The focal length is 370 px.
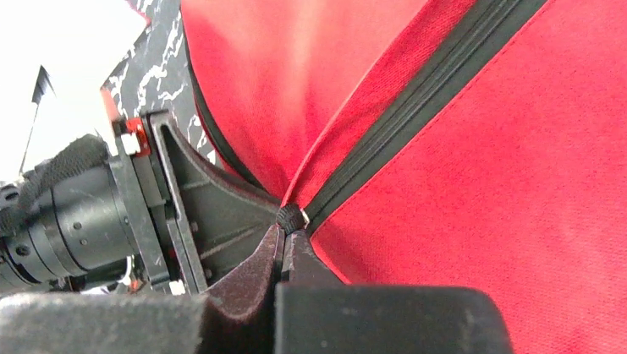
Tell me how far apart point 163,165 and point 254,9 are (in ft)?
0.377

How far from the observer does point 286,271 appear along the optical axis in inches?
3.71

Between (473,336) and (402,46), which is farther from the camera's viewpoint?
(402,46)

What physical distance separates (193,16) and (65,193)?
141 mm

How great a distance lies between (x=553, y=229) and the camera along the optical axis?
131 millimetres

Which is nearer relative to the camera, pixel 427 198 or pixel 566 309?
pixel 566 309

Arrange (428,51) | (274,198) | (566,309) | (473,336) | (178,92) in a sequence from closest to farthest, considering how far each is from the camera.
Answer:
(473,336) → (566,309) → (428,51) → (274,198) → (178,92)

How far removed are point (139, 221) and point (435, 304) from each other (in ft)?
0.586

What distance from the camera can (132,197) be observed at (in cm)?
17.8

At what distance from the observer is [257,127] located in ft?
0.817

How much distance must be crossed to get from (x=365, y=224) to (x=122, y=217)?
4.92 inches

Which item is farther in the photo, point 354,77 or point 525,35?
point 354,77

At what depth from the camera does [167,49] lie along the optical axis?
35.3cm

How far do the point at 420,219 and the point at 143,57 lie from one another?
1.117 ft

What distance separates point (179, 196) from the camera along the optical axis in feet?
0.607

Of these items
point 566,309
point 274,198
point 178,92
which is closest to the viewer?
point 566,309

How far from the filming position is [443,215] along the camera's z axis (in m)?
0.159

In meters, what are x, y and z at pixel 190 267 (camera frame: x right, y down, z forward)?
(-0.065, 0.048, 0.192)

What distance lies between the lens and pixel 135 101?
39.4 centimetres

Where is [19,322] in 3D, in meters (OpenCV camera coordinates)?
(-0.026, 0.013, 0.031)

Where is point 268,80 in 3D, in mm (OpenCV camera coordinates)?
(-29, -62, 236)

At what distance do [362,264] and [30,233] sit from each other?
163 millimetres

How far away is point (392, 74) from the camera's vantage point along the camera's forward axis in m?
0.160
